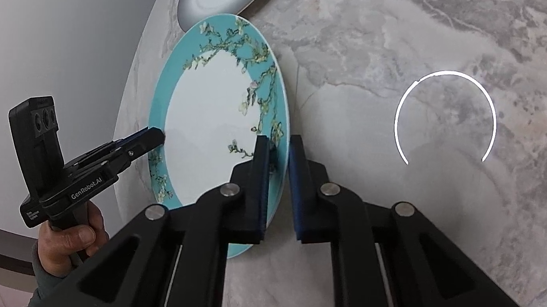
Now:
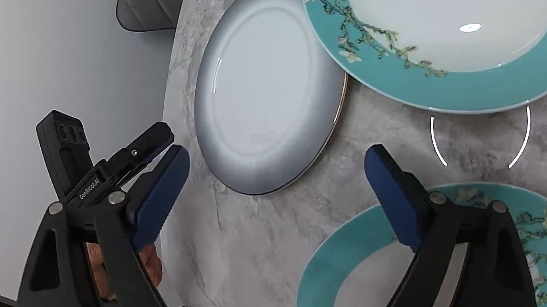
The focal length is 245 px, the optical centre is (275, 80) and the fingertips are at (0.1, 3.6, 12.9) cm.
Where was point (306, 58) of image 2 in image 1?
out of view
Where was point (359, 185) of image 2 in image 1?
[297, 7]
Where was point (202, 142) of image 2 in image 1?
[180, 13]
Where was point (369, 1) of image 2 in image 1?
out of view
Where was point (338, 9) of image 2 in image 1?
out of view
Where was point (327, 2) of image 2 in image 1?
out of view
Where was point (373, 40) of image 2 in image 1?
out of view
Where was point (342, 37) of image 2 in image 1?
out of view
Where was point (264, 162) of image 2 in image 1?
[221, 9]
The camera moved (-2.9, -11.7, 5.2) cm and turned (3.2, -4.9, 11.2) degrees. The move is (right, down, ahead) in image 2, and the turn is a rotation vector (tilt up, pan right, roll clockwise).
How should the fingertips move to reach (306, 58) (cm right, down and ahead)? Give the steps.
In image 1: out of view, so can't triangulate
Depth by eye ≈ 19.2 cm
Right of the camera = (x − centre x) × depth ÷ focal length = (306 − 275) × 19.2 ÷ 245 = 2.4 cm
Down from the camera = (y − centre y) × depth ÷ focal length = (58 − 80) × 19.2 ÷ 245 = -1.7 cm
From the fingertips = (right, down, depth) − fingertips = (2.4, -1.7, 19.2) − (0.1, 3.6, 12.9) = (2.3, -5.3, 6.3) cm
Would closing now pinch that exact spot? no
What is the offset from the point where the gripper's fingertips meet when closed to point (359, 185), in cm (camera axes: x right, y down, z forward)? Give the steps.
In image 1: (297, 7)
Lens distortion: too large to triangulate
Depth by eye ≈ 13.7 cm
Right of the camera ≈ 5.3 cm
Down from the camera ≈ 6.5 cm
From the fingertips = (right, down, depth) − fingertips = (5.3, 6.5, 13.7) − (0.1, 3.6, 12.9) = (5.2, 2.9, 0.8) cm
Would closing now pinch that exact spot? no
